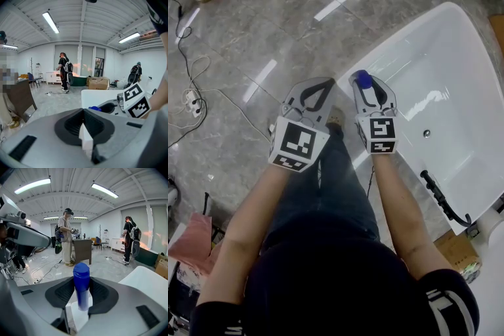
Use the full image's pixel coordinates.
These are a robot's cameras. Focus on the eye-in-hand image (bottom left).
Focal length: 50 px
(1) Is the spot at 98,251 nearer than 2 m to the camera or not?
(A) Yes (B) No
Solution: B
(2) At what distance from the camera does the spot at 107,243 appear?
(A) 3.58 m (B) 2.23 m
Solution: A
(3) Compute the depth difference, the spot at 115,217 minus the spot at 60,269.
(A) 0.88 m (B) 1.89 m (C) 1.29 m
Solution: C
(4) How far do you reckon the spot at 97,258 is from the spot at 80,208?
(A) 3.53 m (B) 1.61 m (C) 0.74 m
Solution: A
